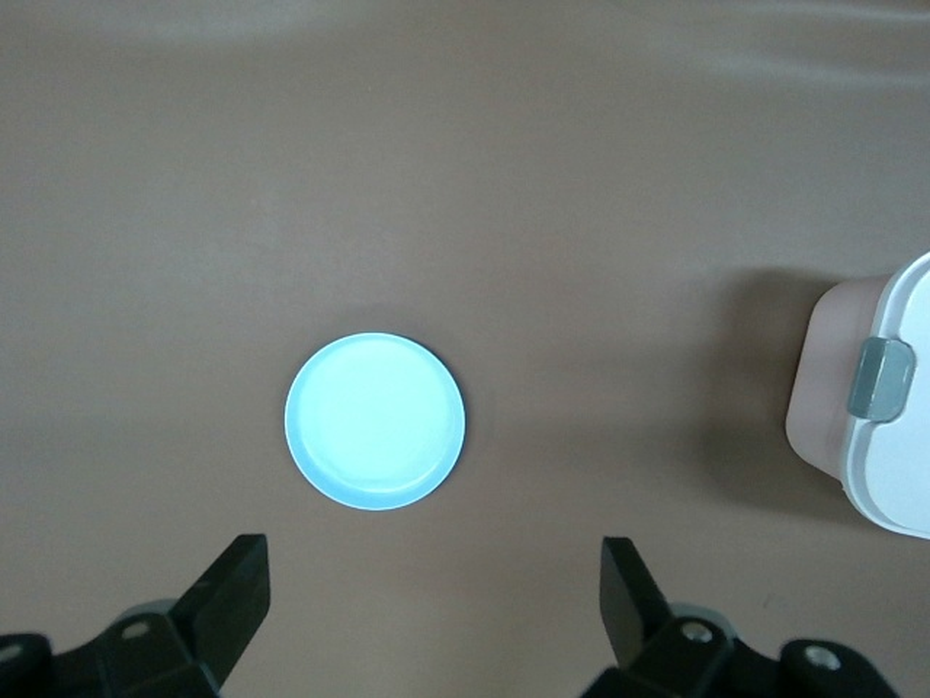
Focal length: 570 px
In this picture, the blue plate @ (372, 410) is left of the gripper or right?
Left.
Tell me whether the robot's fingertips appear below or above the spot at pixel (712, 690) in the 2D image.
Above.
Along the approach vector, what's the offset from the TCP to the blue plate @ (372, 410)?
Approximately 430 millimeters.
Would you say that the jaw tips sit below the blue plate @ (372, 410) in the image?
Yes.
